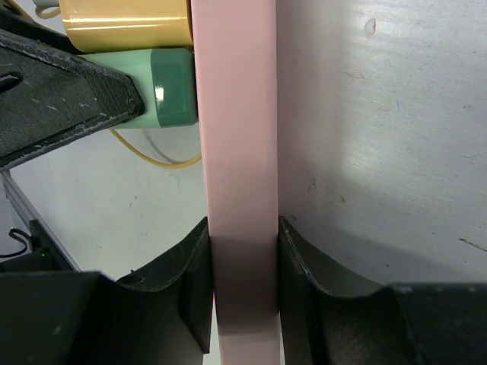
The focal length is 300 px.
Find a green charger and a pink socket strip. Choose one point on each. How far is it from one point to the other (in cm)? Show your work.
Green charger: pixel (161, 72), depth ≈ 9.9 cm
Pink socket strip: pixel (233, 30), depth ≈ 9.0 cm
Difference in the image plane ≈ 2.6 cm
Depth difference = 9.9 - 9.0 = 0.9 cm
Total distance = sqrt(difference in the image plane^2 + depth difference^2) = sqrt(2.6^2 + 0.9^2) = 2.8 cm
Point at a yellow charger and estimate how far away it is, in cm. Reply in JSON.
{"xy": [100, 26], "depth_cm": 9.7}
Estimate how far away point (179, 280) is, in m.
0.072
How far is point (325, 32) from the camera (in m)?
0.110
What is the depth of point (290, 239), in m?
0.110
